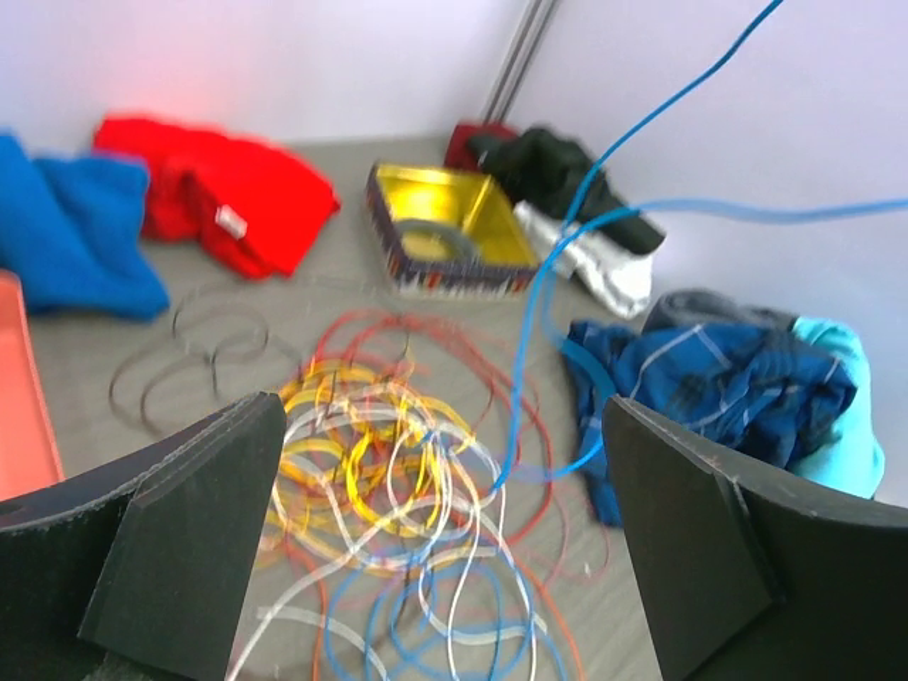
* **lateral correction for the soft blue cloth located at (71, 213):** Left 30.2 cm
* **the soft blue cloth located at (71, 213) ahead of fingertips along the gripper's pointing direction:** 28.4 cm
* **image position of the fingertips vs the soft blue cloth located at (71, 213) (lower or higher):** Lower
